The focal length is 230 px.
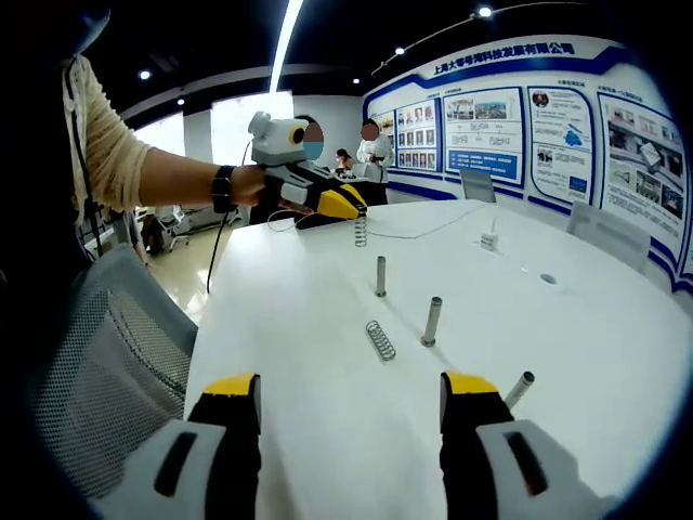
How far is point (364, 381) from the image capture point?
19.5cm

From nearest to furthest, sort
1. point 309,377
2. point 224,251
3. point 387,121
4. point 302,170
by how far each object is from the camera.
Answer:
point 309,377 → point 302,170 → point 224,251 → point 387,121

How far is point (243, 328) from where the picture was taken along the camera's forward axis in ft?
0.87

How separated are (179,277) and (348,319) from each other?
272.4cm

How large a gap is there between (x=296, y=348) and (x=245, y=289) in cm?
17.2

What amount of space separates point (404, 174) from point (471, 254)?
11.296 feet

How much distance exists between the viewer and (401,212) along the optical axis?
77.0cm

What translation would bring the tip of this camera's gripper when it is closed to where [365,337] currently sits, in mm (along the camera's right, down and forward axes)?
(12, 19, 125)

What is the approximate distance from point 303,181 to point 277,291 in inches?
6.90

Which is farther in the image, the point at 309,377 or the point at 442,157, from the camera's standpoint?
the point at 442,157

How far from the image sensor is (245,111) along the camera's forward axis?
3272 millimetres

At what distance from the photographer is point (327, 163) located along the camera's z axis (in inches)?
169.10

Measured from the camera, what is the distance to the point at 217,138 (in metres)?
3.31

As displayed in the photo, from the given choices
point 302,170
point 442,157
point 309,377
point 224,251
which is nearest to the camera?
point 309,377

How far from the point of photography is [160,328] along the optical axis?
221mm

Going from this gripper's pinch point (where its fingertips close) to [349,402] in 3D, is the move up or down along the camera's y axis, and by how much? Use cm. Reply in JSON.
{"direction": "down", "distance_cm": 5.7}

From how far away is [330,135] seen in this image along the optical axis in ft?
13.40

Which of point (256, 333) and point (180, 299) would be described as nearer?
point (256, 333)

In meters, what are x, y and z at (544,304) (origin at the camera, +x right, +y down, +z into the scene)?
(0.306, 0.061, 0.262)

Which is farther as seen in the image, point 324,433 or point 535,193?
point 535,193

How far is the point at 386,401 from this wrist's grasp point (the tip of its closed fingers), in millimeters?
79

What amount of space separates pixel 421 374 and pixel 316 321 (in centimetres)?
14.4

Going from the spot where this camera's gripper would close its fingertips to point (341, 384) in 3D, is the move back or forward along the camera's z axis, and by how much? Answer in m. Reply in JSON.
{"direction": "forward", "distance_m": 0.069}

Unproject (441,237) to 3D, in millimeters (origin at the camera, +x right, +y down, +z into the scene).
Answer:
(223, -72, 533)

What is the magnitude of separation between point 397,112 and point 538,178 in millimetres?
2564

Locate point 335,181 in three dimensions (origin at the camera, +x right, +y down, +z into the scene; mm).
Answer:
(-21, -113, 287)

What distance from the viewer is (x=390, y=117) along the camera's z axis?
3299 mm
